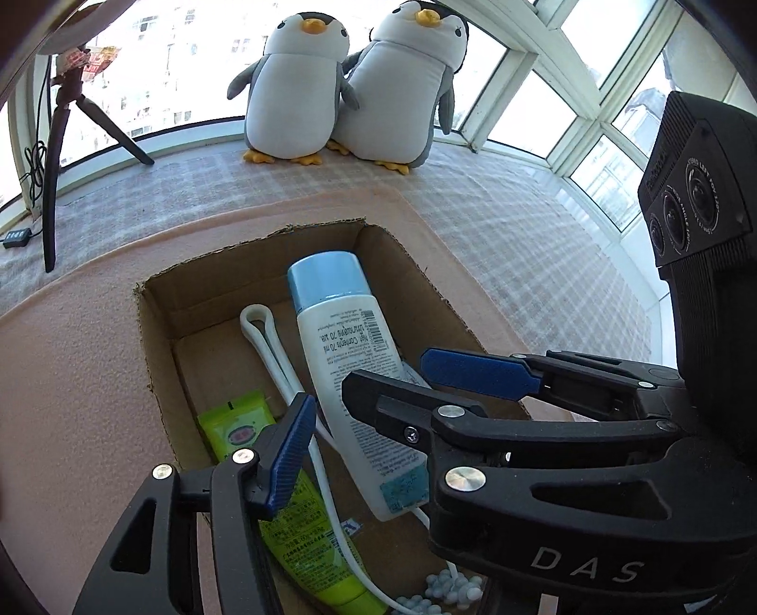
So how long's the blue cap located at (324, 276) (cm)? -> about 3.8 cm
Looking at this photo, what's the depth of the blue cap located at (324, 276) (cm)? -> about 13.7 cm
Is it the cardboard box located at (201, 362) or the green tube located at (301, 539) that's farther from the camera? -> the cardboard box
